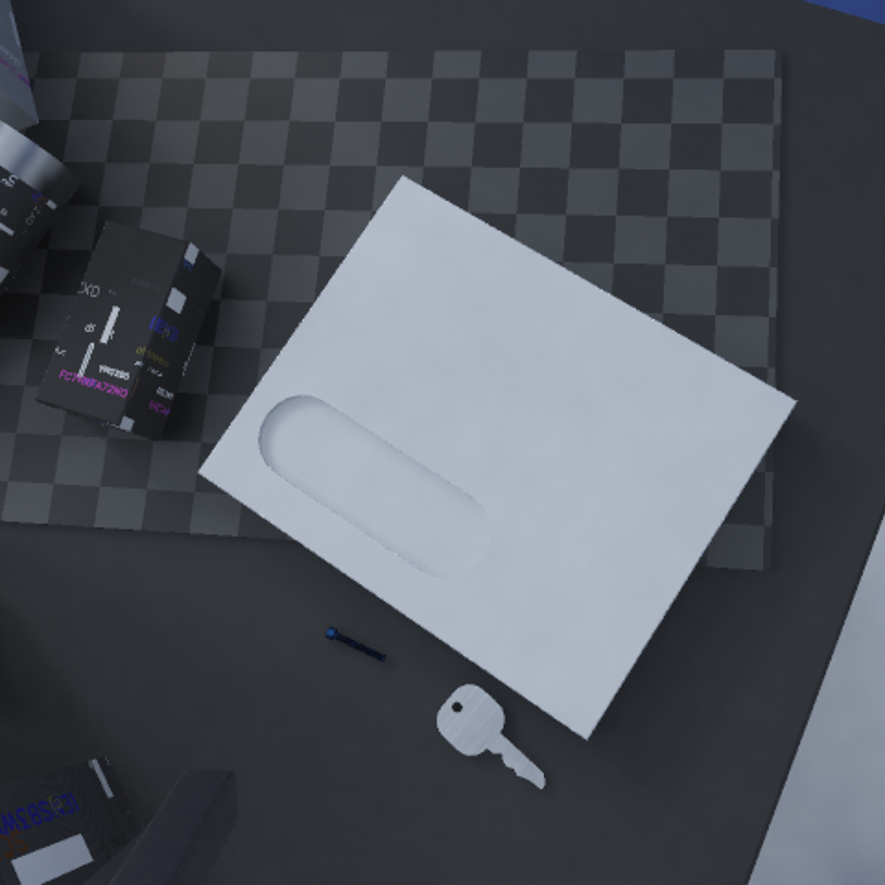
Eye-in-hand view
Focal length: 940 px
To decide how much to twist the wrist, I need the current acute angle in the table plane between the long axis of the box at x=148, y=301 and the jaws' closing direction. 73°.
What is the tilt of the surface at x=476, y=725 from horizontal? 0°.
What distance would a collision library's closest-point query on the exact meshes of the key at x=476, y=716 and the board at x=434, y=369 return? 8 millimetres.
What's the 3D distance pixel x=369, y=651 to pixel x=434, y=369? 110 millimetres.
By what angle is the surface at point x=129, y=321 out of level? 0°.
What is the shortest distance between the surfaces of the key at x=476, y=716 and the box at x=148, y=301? 158 millimetres.
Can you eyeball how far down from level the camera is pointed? 75°.
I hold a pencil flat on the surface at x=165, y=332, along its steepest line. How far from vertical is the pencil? 1°.
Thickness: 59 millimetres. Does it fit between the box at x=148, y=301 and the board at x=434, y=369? No.
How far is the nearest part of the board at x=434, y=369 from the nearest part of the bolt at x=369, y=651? 18 millimetres.
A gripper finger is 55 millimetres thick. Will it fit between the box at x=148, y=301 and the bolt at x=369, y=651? Yes.
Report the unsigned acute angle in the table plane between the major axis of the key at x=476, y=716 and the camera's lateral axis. 42°.
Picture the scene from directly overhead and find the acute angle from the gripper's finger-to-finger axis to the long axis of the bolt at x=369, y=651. 24°.
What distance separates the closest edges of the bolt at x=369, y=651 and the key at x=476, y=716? 28 millimetres.
